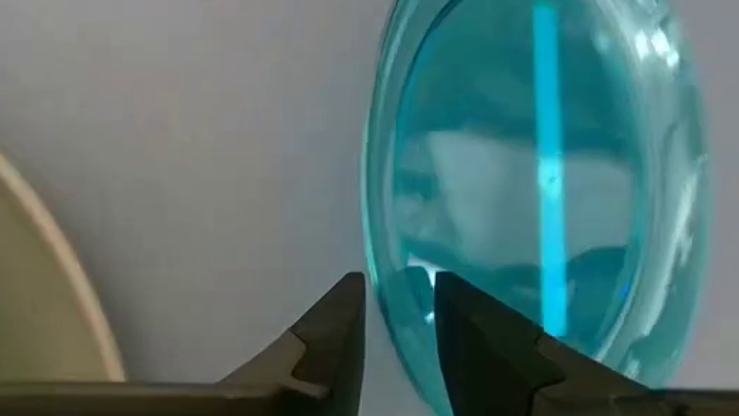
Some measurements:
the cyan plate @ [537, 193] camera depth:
160 millimeters
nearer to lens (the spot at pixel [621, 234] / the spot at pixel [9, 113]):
The spot at pixel [9, 113]
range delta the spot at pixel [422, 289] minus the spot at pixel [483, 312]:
57 millimeters
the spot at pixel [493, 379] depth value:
71 millimeters
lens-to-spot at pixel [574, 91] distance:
169 millimeters
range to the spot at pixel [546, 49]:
166 millimeters
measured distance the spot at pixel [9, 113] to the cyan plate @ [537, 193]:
162 millimeters
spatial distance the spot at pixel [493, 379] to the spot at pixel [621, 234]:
126 millimeters
